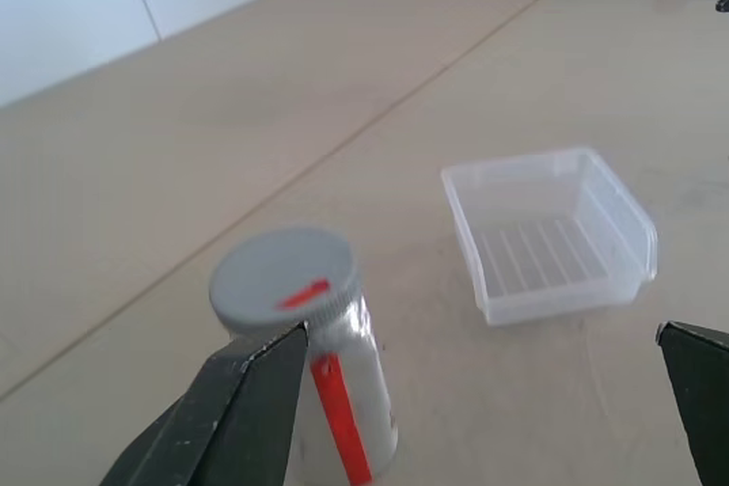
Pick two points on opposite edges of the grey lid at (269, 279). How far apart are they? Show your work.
Actual size ≈ 4.7 cm
Endpoints: (211, 286), (357, 271)
Size in the image = √((357 − 211)² + (286 − 271)²) = 147 px
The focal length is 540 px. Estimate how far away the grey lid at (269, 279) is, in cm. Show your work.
Depth = focal length × actual size ÷ size in the image = 540 × 4.7 ÷ 147 = 17.3 cm
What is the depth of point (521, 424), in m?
0.25
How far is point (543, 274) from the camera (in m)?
0.32
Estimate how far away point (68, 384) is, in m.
0.29
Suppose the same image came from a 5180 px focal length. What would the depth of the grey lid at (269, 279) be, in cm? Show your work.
Depth = focal length × actual size ÷ size in the image = 5180 × 4.7 ÷ 147 = 165.6 cm
